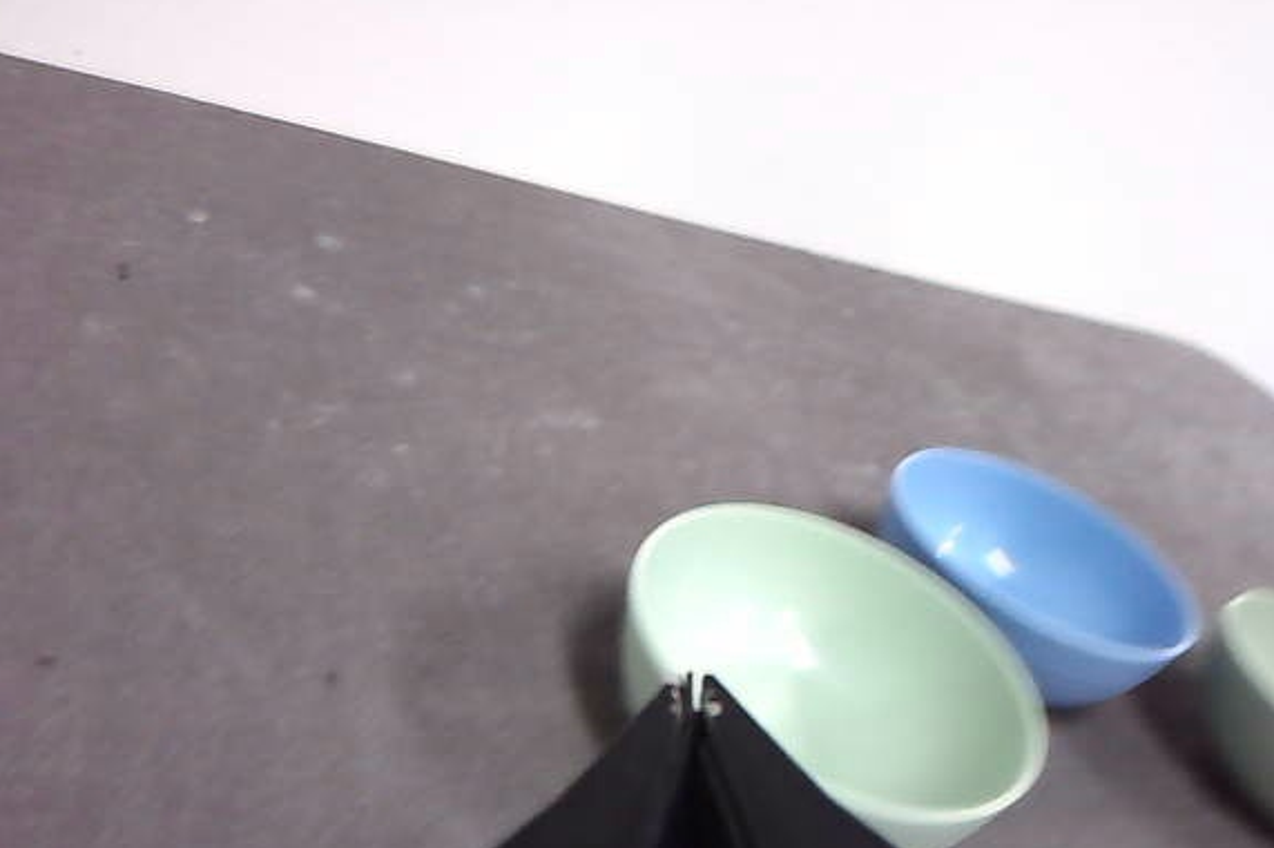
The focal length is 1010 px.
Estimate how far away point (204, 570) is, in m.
0.322
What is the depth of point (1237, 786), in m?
0.440
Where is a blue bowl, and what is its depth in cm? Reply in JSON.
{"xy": [1038, 574], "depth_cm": 49.0}
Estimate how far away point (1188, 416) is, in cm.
91.0
